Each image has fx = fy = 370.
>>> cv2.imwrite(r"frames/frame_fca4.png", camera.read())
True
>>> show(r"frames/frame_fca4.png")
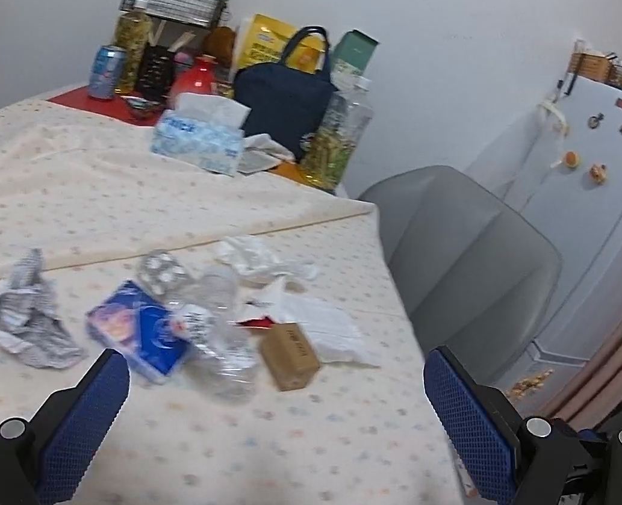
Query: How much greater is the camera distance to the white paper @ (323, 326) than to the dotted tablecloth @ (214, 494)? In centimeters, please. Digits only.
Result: 17.5
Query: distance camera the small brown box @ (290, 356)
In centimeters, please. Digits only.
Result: 26.7
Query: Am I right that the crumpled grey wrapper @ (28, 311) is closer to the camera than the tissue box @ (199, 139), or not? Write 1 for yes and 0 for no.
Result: 1
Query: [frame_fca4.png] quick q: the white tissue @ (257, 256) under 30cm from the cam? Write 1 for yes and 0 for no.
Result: 0
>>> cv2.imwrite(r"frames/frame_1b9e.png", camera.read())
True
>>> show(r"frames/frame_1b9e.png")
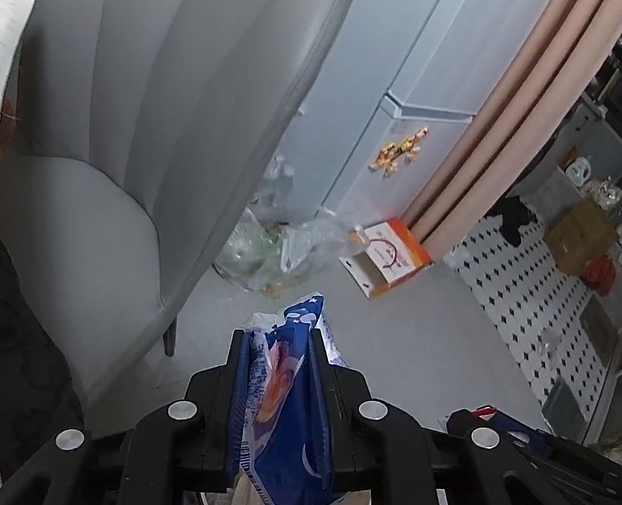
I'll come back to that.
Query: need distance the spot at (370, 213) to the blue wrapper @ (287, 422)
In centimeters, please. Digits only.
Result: 110.4
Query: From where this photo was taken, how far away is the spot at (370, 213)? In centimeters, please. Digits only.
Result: 117.3
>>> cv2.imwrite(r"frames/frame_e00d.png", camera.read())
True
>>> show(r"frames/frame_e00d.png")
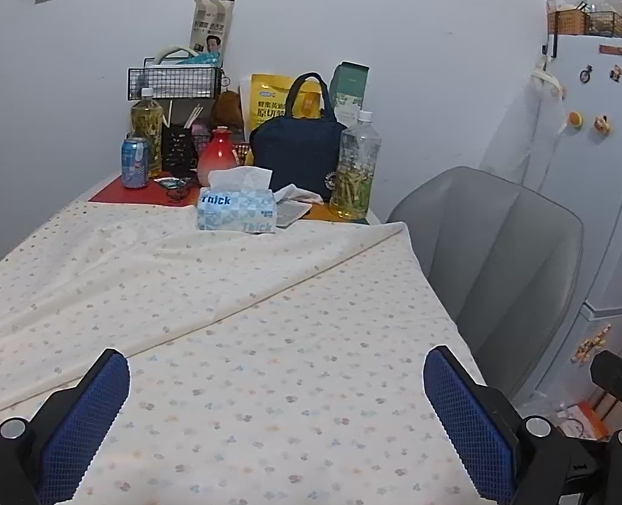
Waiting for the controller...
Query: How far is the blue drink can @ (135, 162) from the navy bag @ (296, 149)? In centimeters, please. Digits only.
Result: 36.9
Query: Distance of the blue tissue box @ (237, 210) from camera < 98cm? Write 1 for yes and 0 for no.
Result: 1
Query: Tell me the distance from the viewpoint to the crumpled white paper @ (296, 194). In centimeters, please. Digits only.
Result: 82.4
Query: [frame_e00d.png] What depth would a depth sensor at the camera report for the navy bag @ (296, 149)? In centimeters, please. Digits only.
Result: 80.5
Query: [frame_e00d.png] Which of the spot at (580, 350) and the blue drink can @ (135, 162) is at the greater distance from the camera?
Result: spot at (580, 350)
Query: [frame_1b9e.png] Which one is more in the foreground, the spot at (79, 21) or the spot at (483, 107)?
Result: spot at (79, 21)
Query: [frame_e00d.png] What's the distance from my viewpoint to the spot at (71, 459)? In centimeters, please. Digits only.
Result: 6.3
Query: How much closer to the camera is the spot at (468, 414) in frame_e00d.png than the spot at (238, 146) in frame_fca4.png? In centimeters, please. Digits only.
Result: 44.9
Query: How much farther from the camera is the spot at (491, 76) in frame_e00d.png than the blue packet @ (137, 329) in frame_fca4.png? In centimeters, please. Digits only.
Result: 86.6
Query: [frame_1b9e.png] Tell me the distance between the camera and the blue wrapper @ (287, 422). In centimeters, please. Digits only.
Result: 10.1
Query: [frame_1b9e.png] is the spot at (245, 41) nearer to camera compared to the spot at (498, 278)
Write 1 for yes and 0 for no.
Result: 1
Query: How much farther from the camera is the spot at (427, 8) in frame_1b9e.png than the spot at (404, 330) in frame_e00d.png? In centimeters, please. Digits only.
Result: 18.2
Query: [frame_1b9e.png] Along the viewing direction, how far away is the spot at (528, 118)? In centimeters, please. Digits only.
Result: 91.6
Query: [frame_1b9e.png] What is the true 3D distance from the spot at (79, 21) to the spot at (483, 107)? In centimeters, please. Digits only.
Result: 108.6
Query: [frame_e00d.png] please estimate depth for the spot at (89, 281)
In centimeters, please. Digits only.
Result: 40.7
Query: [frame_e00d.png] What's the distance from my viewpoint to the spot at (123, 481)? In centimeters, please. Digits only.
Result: 21.5
